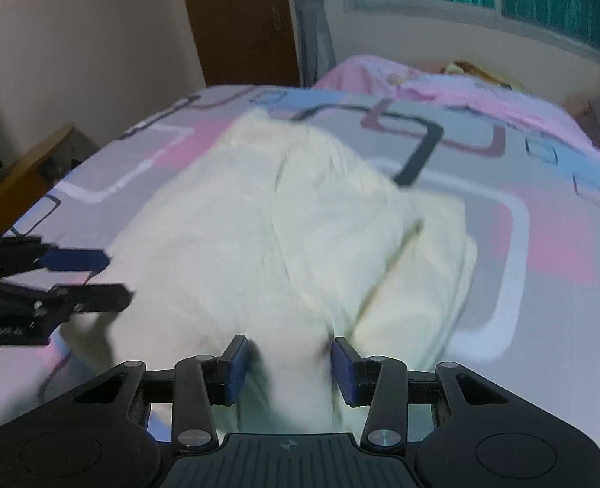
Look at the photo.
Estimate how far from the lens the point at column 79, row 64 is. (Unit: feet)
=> 4.6 feet.
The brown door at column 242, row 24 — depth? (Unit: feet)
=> 5.9 feet.
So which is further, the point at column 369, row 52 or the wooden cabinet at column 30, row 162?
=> The point at column 369, row 52.
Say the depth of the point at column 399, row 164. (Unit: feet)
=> 1.2 feet.
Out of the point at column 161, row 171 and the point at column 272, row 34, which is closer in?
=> The point at column 161, row 171.
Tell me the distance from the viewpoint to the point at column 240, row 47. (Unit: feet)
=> 6.4 feet.
